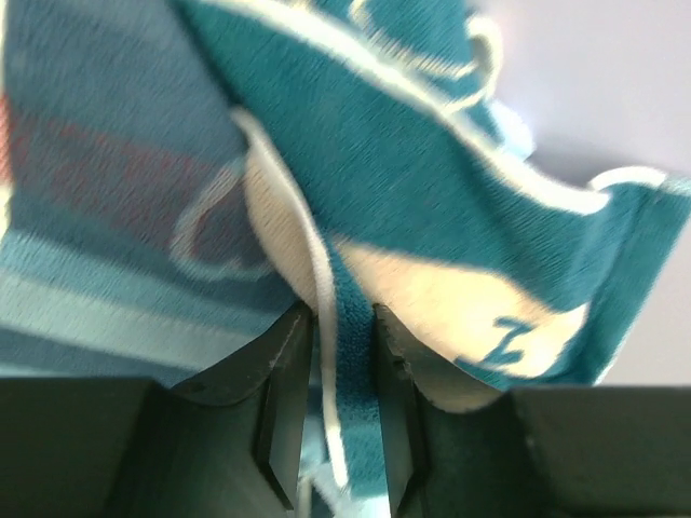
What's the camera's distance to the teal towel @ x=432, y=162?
14.0cm

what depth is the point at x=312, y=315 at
13.8cm

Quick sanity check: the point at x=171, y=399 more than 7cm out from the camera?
No

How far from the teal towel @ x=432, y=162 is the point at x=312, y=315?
6.5cm

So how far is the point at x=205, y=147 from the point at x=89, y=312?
6.1cm

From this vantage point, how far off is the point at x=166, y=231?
12.3cm

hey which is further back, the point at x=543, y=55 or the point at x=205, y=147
The point at x=543, y=55

